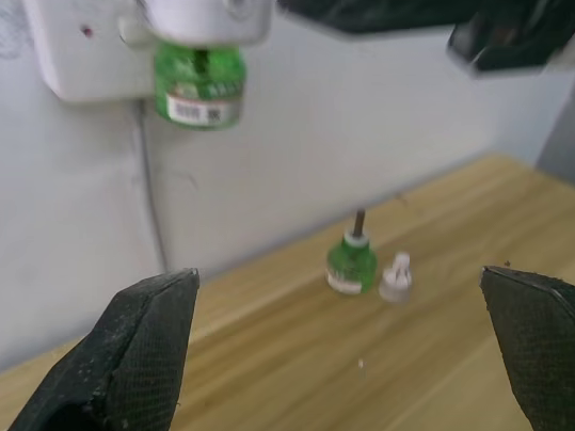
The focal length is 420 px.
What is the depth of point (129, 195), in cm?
32.5
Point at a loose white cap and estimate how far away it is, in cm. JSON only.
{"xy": [395, 281], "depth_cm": 36.8}
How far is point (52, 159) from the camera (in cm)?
27.4
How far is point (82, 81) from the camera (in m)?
0.23
